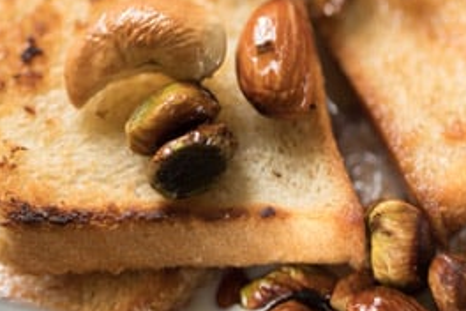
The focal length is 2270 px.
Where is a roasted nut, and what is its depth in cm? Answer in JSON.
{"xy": [145, 46], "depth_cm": 34.3}
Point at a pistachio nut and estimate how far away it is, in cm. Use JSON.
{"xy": [168, 115], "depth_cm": 34.2}
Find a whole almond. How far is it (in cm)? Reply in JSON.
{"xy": [278, 59], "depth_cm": 34.8}
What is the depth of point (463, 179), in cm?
35.5
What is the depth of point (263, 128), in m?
0.354
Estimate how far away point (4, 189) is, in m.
0.346
